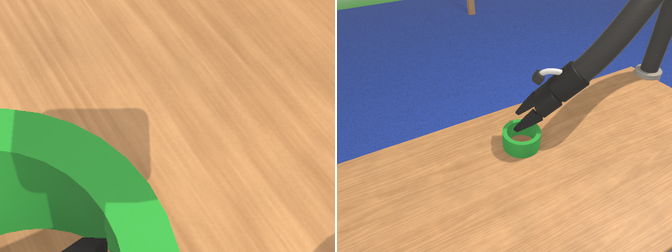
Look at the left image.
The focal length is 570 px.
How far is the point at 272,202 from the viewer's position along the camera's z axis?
17.1 cm

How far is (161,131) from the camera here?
189 millimetres

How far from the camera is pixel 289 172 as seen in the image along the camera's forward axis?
0.18m

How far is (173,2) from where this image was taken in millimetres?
221

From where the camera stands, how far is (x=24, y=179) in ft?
0.48

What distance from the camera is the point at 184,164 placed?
18.2 centimetres

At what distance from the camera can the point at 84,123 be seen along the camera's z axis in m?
0.19
